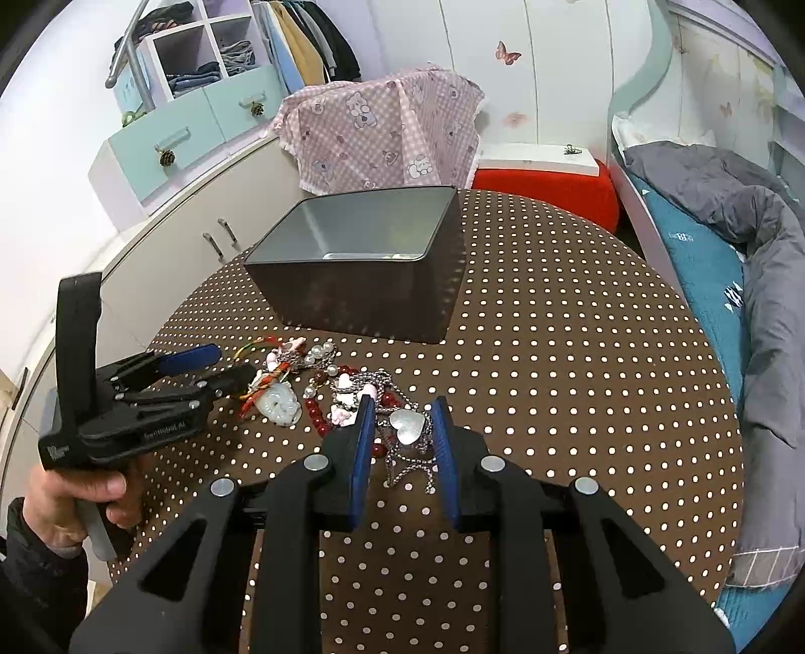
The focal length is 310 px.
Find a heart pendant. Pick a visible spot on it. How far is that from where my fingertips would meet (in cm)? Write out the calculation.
Where the fingertips would meet: pixel (403, 414), depth ≈ 12.9 cm
Heart pendant: pixel (408, 425), depth ≈ 12.7 cm
Ahead = object depth − fingertip depth = 12.7 − 12.9 = -0.2 cm
Right of the fingertips ≈ 0.2 cm
Down from the fingertips ≈ 0.4 cm
Total distance = √(ahead² + right² + down²) = √((-0.2)² + 0.2² + 0.4²) = 0.5 cm
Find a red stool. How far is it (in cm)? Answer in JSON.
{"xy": [549, 186], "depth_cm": 112.5}
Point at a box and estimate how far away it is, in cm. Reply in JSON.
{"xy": [363, 267], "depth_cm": 16.9}
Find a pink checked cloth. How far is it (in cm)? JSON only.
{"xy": [383, 136], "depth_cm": 84.5}
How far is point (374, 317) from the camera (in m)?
0.202
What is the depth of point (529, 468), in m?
0.137
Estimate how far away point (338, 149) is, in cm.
93.6
